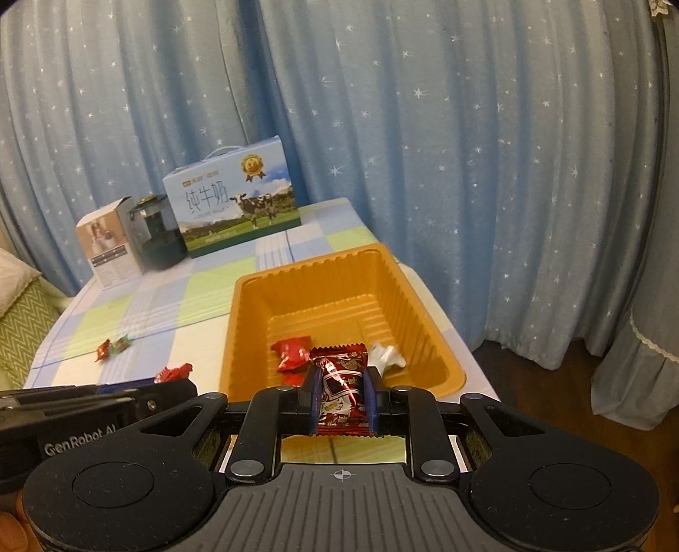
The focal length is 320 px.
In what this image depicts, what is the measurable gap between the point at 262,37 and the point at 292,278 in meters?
0.682

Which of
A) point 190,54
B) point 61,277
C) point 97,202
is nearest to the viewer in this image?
point 190,54

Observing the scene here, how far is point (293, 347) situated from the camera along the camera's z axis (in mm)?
356

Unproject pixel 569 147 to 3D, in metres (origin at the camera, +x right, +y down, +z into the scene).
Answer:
(0.646, -0.377, 0.701)

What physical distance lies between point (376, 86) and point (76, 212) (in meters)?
1.247

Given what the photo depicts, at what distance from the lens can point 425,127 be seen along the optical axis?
769 mm

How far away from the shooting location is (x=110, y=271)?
66.3 centimetres

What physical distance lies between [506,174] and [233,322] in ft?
2.859

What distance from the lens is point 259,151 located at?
0.637 meters

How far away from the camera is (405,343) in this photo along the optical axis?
1.146ft

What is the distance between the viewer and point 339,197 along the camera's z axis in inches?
35.29

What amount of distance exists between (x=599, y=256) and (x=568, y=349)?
18.95 inches

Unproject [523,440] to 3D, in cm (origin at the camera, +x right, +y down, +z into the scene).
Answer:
(4.2, 3.7, 5.8)

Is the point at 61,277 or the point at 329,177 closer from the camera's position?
the point at 329,177

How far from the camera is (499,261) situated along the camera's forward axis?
1.037 meters

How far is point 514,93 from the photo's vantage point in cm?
69.7

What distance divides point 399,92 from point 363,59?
12.6 cm

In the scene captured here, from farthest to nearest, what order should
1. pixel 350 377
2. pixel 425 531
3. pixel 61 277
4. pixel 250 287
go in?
pixel 61 277
pixel 250 287
pixel 350 377
pixel 425 531

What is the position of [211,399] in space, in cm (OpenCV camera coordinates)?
(-3.7, 3.5, 8.5)

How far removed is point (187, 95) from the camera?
0.806 metres

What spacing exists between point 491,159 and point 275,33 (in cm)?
68.0

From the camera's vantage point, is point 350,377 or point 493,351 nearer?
point 350,377
